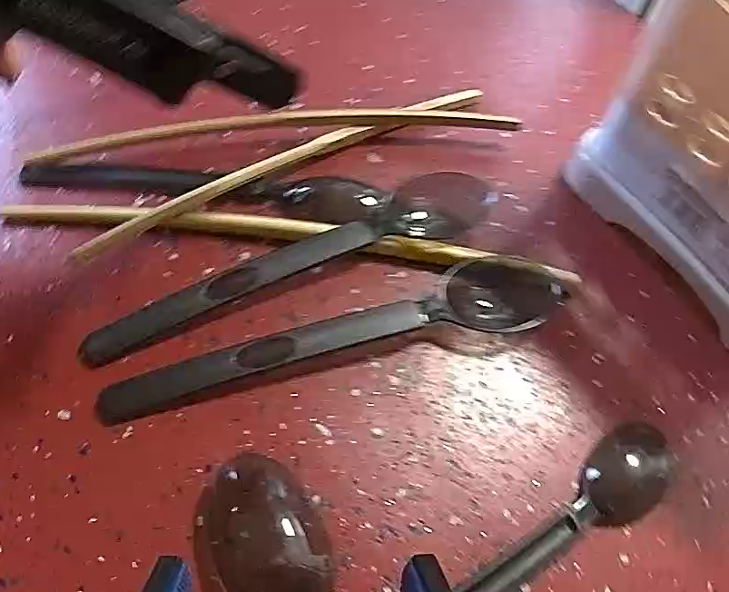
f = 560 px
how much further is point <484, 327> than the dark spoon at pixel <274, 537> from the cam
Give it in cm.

It's 7.2 centimeters farther away.

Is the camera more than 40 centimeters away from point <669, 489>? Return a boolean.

false

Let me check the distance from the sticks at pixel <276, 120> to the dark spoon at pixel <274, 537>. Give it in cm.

~19.3 centimeters

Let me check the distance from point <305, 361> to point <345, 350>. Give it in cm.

About 1.5 centimeters.

